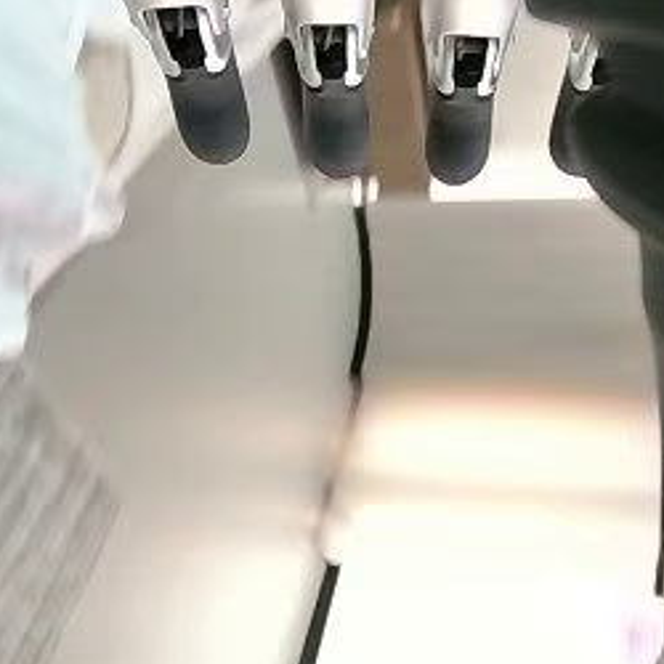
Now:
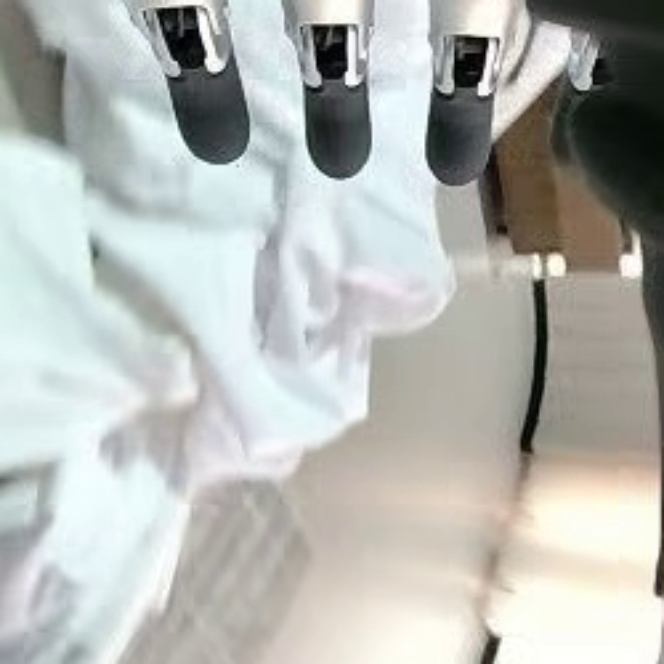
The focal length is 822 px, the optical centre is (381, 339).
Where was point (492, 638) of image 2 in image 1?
[331, 568]
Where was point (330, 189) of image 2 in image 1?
out of view
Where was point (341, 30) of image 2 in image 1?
on the gripper
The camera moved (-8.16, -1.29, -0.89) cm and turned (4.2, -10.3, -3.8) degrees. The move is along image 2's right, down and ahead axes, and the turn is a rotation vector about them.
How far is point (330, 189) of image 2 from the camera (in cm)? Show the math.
In image 1: out of view, so can't triangulate
Depth ≈ 32.6 cm
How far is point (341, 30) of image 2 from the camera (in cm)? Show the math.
In image 1: it moves with the camera, so can't triangulate
Depth ≈ 13.7 cm
